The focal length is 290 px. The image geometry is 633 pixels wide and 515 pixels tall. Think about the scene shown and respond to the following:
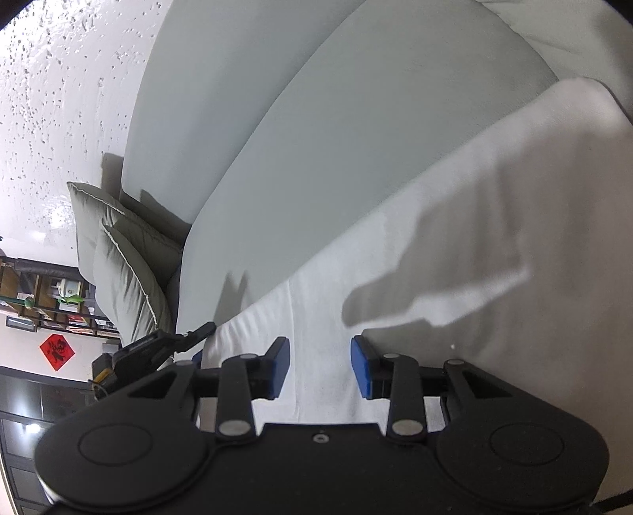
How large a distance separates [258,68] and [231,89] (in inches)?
2.55

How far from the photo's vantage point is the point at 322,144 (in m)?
0.244

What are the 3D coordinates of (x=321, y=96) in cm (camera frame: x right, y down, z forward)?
(-0.2, -17.8, 25.7)

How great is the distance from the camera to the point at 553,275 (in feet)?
0.295

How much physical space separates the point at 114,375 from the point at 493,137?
41.0cm

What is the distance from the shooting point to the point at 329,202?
222 mm

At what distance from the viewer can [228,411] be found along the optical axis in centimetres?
6.3

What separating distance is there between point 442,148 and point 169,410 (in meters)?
0.168

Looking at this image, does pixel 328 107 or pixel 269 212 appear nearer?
pixel 328 107

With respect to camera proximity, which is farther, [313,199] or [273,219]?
[273,219]

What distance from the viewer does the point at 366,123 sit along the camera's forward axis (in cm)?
20.0

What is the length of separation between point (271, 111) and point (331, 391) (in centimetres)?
35.5

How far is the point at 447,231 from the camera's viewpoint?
0.135 meters

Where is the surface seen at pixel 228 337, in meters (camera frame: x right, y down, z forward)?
(-0.116, 0.077, 0.341)

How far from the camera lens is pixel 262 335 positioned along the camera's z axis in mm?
273

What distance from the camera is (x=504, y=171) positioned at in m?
0.112

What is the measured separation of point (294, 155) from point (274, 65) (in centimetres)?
20.2

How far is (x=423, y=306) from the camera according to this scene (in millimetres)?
140

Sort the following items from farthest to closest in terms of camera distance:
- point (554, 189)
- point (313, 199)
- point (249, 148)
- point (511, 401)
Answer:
point (249, 148) → point (313, 199) → point (554, 189) → point (511, 401)

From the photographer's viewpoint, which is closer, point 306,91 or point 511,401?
point 511,401

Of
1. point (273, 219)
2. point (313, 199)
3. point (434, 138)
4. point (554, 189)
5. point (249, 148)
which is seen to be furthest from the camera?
point (249, 148)

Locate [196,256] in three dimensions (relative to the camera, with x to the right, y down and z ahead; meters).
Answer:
(-0.261, -0.037, 0.566)

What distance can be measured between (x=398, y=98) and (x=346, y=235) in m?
0.106
